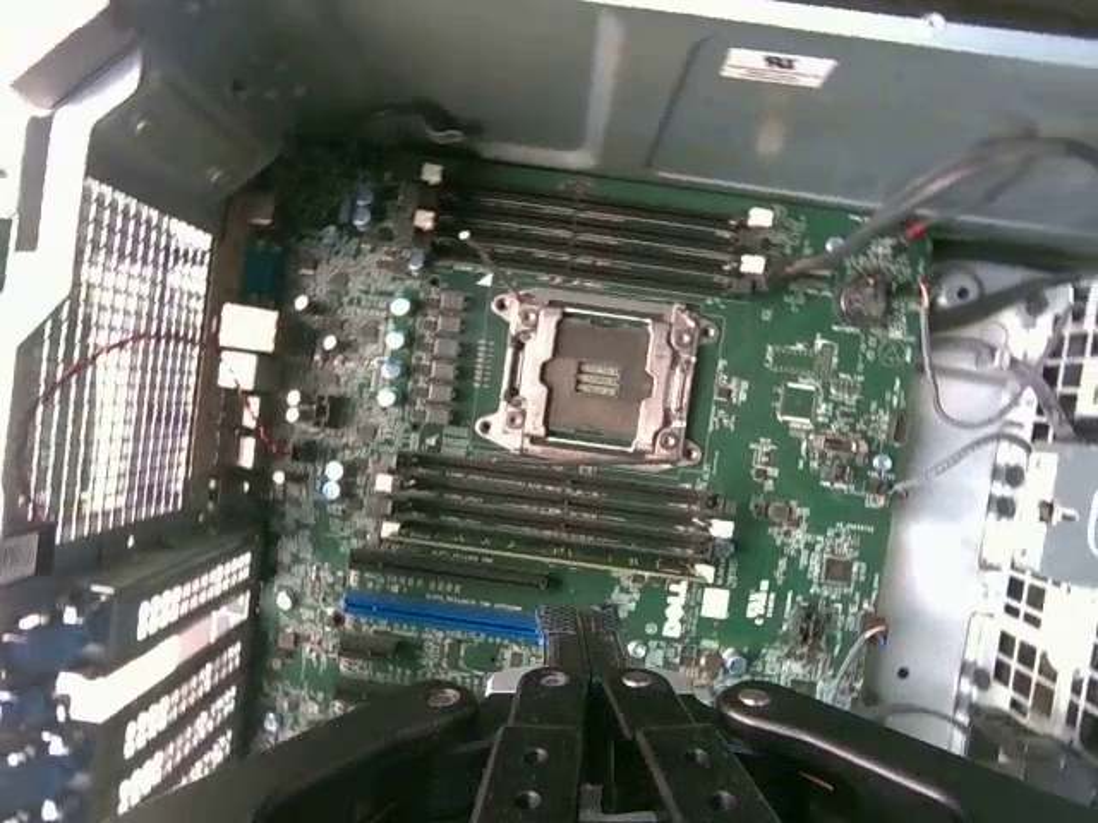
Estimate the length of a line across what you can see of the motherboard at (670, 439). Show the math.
Actual size ≈ 28.6 cm
Opposite edges: (279, 448), (905, 435)
Size in the image = √((905 - 279)² + (448 - 435)²) = 626 px
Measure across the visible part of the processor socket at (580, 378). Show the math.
Actual size ≈ 8.5 cm
Opposite edges: (504, 370), (690, 390)
Size in the image = √((690 - 504)² + (390 - 370)²) = 187 px
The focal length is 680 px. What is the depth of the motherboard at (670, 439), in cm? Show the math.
Depth = focal length · actual size / size in the image = 680 · 28.6 / 626 = 31.1 cm
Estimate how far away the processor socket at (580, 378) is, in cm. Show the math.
Depth = focal length · actual size / size in the image = 680 · 8.5 / 187 = 30.9 cm
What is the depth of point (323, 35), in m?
0.221
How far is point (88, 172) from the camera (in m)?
0.181
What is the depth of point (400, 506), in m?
0.305
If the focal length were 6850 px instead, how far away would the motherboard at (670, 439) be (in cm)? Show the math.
Depth = focal length · actual size / size in the image = 6850 · 28.6 / 626 = 313.0 cm
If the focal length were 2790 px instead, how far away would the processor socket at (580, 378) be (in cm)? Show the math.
Depth = focal length · actual size / size in the image = 2790 · 8.5 / 187 = 126.8 cm
